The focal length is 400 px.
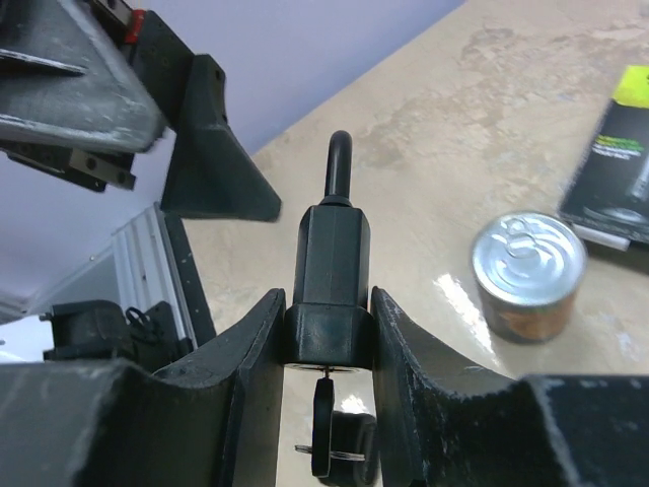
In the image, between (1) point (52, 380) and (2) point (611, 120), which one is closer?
(1) point (52, 380)

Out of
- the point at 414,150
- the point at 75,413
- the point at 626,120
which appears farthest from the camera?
the point at 414,150

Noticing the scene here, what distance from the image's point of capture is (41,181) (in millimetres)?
551

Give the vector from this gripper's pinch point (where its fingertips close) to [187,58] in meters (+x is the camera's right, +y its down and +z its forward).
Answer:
(-0.085, -0.131, 0.085)

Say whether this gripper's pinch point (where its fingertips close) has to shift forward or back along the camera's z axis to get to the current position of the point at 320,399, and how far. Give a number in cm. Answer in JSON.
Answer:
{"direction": "back", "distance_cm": 3.8}

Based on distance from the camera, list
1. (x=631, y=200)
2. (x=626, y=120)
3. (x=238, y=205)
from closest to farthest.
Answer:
(x=238, y=205) < (x=631, y=200) < (x=626, y=120)

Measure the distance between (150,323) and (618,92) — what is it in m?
0.58

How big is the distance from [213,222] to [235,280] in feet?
0.38

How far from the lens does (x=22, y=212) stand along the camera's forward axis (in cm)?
57.0

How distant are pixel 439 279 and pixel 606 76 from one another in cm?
30.0

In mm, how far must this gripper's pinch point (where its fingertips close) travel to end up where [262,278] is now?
364

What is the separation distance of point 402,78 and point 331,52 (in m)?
0.11

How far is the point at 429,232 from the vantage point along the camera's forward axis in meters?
0.44

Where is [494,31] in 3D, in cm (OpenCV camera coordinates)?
(22.1, -29.8, 54.0)

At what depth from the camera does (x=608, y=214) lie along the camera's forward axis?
1.061ft

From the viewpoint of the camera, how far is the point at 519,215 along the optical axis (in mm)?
296

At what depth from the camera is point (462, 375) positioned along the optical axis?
0.07 m

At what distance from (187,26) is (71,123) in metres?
0.45

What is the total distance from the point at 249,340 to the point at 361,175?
0.44 metres

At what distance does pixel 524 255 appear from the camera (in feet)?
0.93

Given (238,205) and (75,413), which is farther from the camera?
(238,205)

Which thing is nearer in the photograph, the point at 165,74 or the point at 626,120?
the point at 165,74

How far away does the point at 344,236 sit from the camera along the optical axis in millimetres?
116

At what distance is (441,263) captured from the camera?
41.8cm

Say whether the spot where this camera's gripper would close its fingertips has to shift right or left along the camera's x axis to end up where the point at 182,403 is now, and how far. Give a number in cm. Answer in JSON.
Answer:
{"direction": "left", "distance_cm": 1.6}

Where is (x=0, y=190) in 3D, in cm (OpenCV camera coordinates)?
(-45.2, -8.1, 53.6)

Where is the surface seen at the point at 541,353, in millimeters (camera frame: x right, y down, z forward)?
(181, 90, 343)
